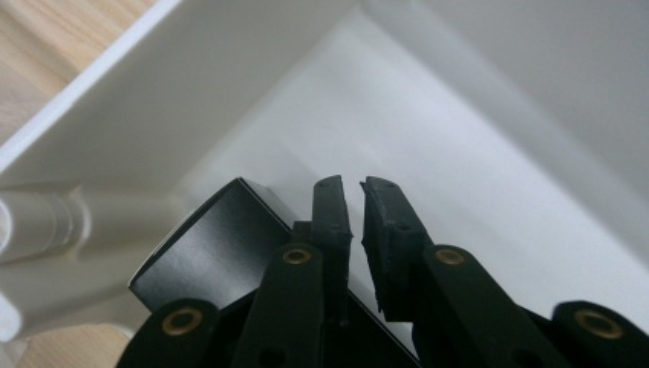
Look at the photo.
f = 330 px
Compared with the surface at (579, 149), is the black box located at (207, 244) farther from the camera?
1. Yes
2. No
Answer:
2
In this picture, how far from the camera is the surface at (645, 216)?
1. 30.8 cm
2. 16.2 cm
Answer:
2
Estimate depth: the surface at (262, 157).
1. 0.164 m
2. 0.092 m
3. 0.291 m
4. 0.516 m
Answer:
1
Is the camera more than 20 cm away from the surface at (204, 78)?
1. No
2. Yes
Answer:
1
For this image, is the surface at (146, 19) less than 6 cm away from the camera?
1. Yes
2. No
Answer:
2
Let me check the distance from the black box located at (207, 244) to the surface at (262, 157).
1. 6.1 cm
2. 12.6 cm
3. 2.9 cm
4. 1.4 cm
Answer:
1
